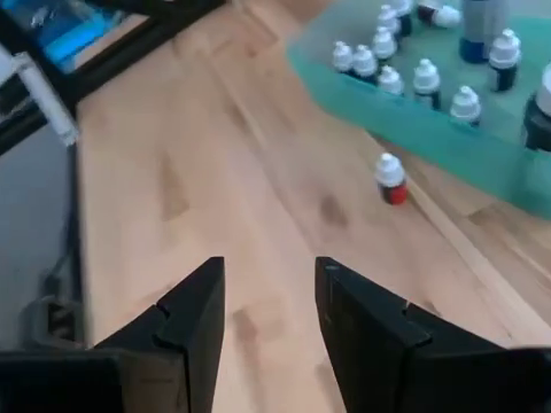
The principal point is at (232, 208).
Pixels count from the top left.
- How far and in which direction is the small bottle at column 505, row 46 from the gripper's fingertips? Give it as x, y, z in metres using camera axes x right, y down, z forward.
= (0.183, -0.136, 0.160)
